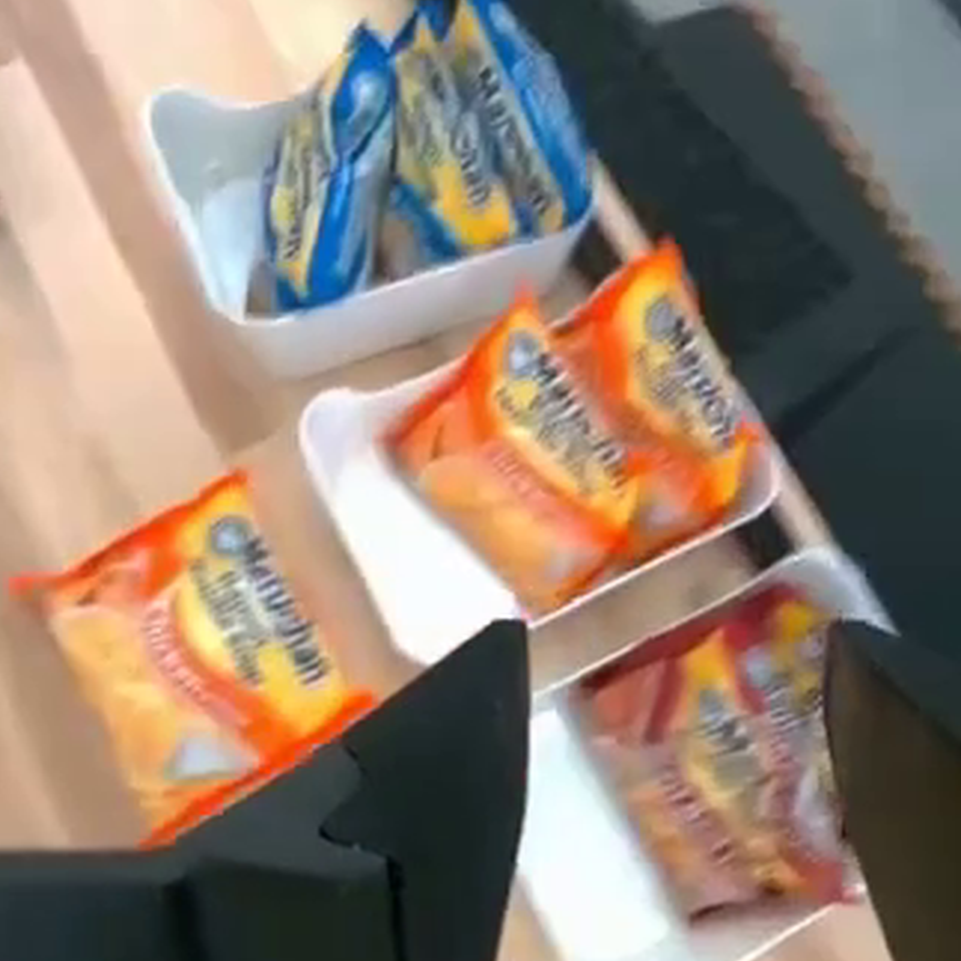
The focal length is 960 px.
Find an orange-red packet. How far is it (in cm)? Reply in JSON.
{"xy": [218, 691], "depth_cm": 43.0}
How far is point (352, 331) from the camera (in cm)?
48.4
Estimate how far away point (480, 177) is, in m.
0.472
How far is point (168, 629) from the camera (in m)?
0.431
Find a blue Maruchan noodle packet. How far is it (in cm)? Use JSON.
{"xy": [325, 180], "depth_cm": 43.7}
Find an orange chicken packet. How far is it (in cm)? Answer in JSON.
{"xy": [635, 343], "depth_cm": 46.5}
